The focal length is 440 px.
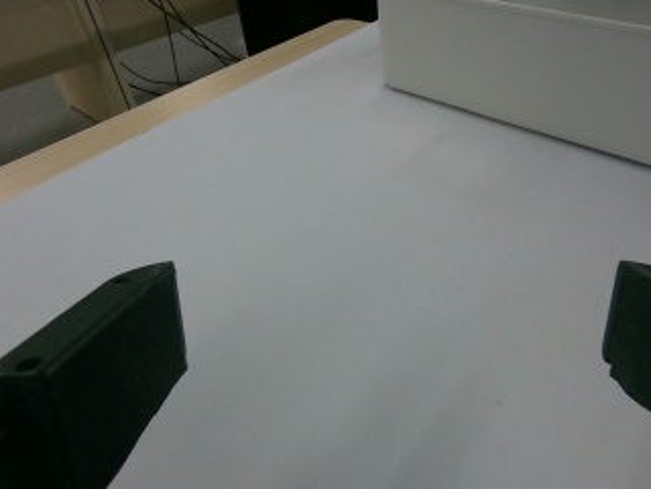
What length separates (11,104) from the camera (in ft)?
6.754

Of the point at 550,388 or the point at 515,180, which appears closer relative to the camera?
the point at 550,388

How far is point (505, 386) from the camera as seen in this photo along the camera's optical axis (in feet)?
0.660

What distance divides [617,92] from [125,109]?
1.731 m

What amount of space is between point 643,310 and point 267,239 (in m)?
0.230

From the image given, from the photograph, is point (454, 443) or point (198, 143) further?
point (198, 143)

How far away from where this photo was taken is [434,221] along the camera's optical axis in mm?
290

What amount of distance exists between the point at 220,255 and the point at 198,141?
0.485ft

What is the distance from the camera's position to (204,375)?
0.716 ft

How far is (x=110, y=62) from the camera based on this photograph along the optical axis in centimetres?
156.7

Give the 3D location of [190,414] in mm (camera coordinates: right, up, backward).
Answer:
(-61, -77, -204)

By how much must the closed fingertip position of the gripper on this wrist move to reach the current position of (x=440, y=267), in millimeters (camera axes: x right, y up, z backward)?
(51, -6, -147)

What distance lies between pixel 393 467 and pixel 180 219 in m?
0.211

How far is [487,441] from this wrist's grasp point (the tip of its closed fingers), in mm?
116

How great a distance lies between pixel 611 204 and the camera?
288mm

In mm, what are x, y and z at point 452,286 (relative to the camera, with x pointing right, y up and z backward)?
(73, -24, -248)

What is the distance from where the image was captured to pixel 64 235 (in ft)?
0.997

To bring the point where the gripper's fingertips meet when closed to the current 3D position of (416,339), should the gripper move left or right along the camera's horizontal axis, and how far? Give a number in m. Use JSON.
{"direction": "right", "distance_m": 0.029}

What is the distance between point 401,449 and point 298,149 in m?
0.252

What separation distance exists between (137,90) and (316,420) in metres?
2.105

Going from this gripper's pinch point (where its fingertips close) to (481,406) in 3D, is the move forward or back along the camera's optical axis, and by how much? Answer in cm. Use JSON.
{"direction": "forward", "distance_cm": 8.3}

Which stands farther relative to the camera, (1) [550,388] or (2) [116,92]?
(2) [116,92]

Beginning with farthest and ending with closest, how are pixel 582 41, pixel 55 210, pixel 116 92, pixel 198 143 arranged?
1. pixel 116 92
2. pixel 198 143
3. pixel 55 210
4. pixel 582 41

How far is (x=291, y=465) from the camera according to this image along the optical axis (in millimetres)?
184

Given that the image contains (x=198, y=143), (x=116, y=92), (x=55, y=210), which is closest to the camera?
(x=55, y=210)

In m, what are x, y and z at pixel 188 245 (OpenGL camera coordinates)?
(-0.087, -0.001, -0.289)

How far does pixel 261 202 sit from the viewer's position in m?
0.318
